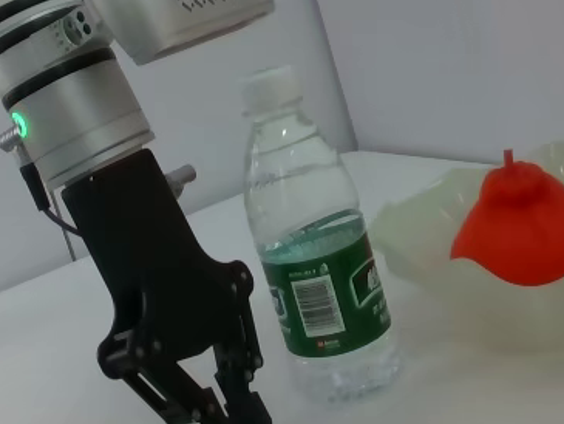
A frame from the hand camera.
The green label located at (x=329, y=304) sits 47.9 cm from the camera.
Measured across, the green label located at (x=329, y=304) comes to 5.7 cm.
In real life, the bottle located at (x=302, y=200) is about 17.6 cm long.
